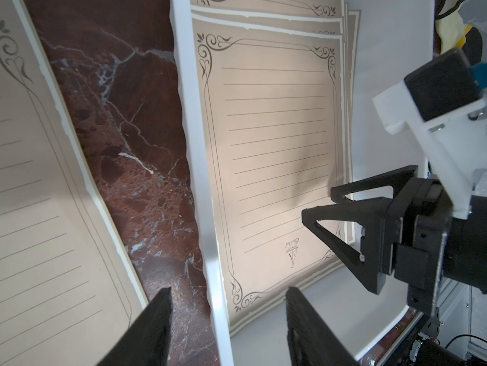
Is the fingertip distance to the paper at [42, 298] shorter than 0.3 metres? Return a boolean.
Answer: True
